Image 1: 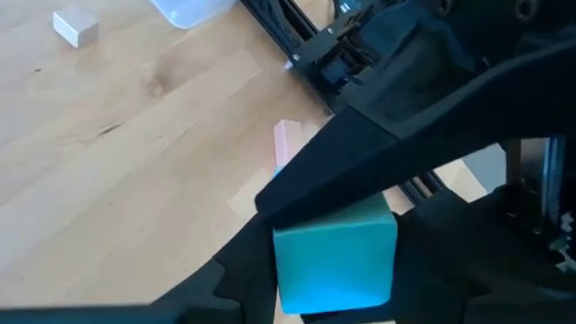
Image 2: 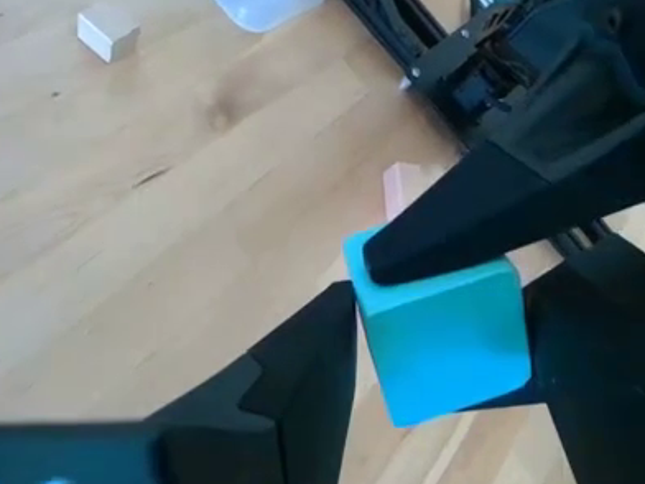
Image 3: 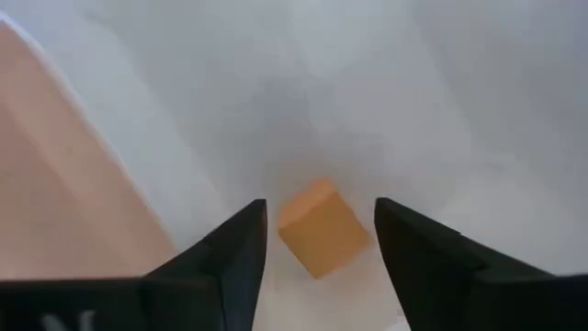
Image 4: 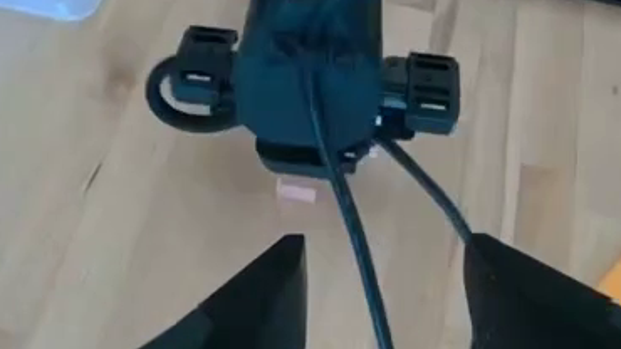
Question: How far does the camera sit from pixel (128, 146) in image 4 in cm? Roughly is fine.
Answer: about 45 centimetres

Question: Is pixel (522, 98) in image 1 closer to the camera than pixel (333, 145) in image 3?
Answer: yes

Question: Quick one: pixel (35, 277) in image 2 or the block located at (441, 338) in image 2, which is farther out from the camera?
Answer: pixel (35, 277) in image 2

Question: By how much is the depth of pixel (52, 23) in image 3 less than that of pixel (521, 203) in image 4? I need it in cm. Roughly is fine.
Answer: 30 centimetres

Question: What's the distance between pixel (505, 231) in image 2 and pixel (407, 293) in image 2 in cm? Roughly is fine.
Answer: about 2 centimetres

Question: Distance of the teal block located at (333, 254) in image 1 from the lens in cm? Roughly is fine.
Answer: about 9 centimetres

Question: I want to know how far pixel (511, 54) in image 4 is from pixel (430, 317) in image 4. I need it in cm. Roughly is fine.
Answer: about 25 centimetres

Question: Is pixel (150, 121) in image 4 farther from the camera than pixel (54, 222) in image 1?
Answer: yes

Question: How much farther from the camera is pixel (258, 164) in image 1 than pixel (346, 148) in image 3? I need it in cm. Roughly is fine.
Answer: 31 centimetres

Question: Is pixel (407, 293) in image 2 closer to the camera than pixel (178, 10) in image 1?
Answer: yes

